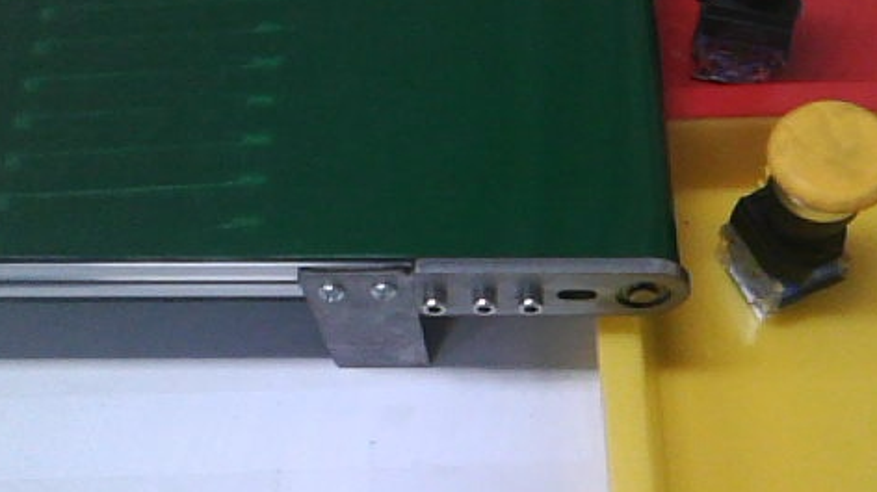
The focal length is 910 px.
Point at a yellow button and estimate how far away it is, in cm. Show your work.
Location: (833, 156)
Edge pixels: (806, 104), (859, 210)
Span in pixels = √((859 − 806)² + (210 − 104)²) = 119 px
Real span ≈ 3.7 cm
Distance = focal length × real span ÷ span in pixels = 910 × 3.7 ÷ 119 = 28.3 cm
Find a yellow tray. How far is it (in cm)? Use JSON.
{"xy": [846, 474], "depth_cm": 30.3}
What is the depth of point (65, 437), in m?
0.32
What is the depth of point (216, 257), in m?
0.27
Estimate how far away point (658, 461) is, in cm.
28.9
